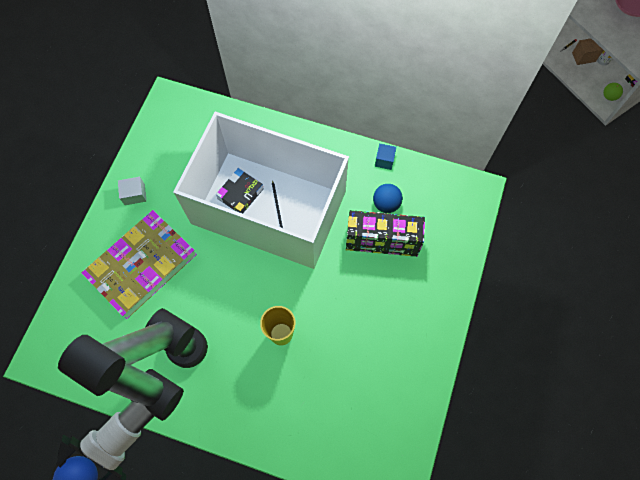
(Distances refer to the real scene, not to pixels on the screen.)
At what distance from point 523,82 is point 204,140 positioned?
0.85 metres

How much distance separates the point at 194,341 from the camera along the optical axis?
3.930 ft

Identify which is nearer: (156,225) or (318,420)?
(318,420)

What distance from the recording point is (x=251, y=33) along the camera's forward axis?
1727mm

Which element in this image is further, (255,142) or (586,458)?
(586,458)

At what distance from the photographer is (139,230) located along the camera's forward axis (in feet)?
4.30

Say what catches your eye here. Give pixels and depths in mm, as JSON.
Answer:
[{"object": "book", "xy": [139, 264], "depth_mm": 1284}, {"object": "cube", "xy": [385, 156], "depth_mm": 1361}]

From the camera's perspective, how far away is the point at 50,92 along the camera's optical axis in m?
2.36

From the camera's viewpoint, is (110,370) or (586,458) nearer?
(110,370)

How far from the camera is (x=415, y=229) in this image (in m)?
1.24

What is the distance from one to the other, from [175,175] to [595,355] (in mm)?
1491

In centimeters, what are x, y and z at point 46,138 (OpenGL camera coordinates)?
(-105.0, 39.0, -228.7)

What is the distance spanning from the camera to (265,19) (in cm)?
165.0

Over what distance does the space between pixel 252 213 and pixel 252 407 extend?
1.398 ft

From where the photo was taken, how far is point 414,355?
1243 millimetres

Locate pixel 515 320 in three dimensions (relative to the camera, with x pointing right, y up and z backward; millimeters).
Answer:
(666, -274, -2030)

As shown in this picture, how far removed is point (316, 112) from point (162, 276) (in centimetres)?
94.6

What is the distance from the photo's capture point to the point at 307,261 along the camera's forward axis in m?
1.28
